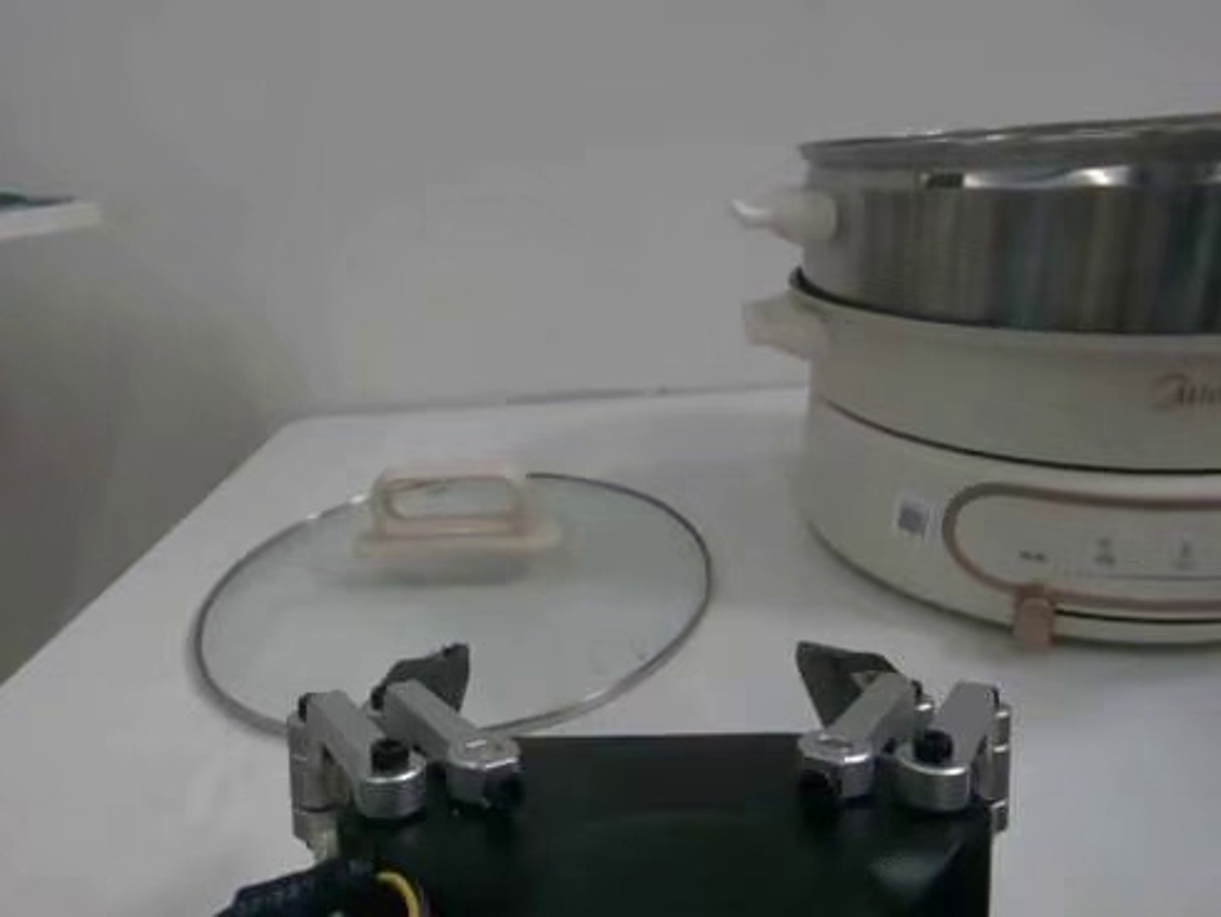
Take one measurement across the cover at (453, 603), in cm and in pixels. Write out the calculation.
Physical span ≈ 28.1 cm
Edge pixels: (205, 603), (706, 603)
Span in the image = 706 - 205 = 501 px
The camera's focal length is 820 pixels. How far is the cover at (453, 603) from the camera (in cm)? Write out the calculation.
Distance from the camera = focal length × physical span / span in the image = 820 × 28.1 / 501 = 46.0 cm
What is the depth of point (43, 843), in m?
0.307
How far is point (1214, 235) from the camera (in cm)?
28.8
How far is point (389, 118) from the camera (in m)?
0.702
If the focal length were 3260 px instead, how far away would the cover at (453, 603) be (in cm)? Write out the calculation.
Distance from the camera = focal length × physical span / span in the image = 3260 × 28.1 / 501 = 182.8 cm
